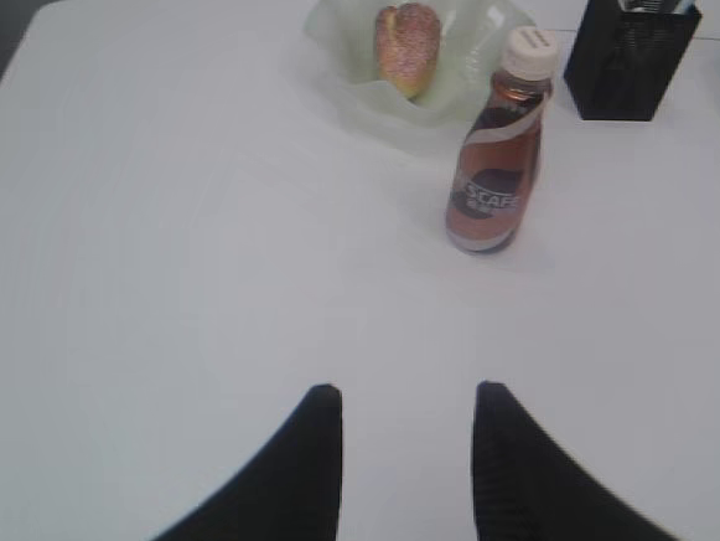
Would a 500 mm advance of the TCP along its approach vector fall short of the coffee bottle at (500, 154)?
no

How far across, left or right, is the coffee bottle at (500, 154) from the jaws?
right 2.5 in

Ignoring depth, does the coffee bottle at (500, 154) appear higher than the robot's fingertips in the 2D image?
yes

